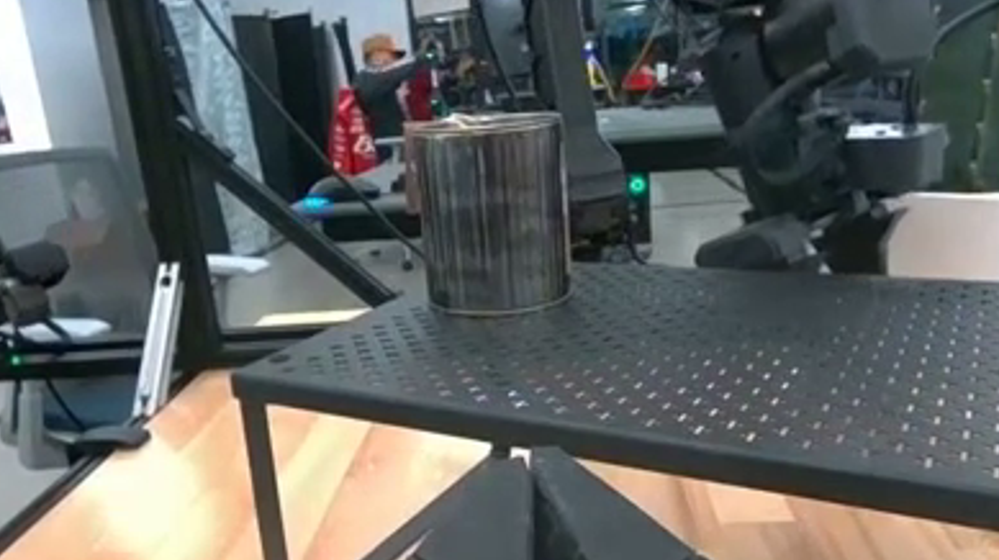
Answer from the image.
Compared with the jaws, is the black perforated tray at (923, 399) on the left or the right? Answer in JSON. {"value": "right"}
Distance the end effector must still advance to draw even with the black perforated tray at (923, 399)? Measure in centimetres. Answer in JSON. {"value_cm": 14.9}
